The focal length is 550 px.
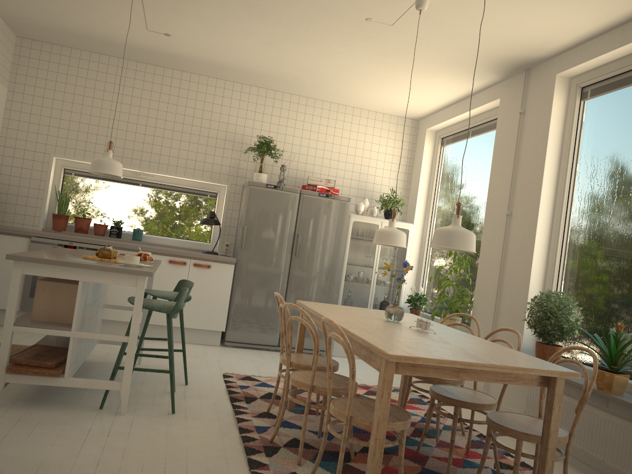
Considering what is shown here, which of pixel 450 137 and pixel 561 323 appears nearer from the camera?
pixel 561 323

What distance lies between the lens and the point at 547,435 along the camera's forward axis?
244cm

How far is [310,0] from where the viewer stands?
3929mm

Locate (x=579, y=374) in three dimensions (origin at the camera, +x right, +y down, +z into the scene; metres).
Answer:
(1.14, 0.61, 2.37)

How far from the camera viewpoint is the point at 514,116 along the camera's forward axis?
475 cm

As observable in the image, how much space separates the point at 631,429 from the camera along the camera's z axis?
9.87 feet

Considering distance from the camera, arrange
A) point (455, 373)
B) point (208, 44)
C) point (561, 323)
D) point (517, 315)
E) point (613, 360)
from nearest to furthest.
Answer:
point (455, 373) < point (613, 360) < point (561, 323) < point (517, 315) < point (208, 44)

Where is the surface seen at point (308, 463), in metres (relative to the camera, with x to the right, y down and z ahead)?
(-0.04, 1.21, 2.86)

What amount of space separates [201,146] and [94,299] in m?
2.74

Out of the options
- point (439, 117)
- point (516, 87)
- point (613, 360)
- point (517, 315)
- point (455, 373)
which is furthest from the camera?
point (439, 117)

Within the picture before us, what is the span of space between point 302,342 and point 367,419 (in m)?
1.40

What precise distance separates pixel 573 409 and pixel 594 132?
78.0 inches

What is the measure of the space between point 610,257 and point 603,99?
118 centimetres

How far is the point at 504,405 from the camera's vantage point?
4294mm

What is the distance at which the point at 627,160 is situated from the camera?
3.68 m

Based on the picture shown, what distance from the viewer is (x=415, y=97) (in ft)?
19.2

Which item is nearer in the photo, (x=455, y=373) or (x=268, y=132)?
(x=455, y=373)

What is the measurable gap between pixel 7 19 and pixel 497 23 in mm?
4470

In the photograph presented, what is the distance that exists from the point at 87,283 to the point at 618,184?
11.7 ft

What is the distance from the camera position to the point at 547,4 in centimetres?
352

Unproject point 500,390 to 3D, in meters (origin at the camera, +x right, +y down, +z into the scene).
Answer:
(1.47, 1.26, 4.38)

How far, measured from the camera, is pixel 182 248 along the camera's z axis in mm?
6083
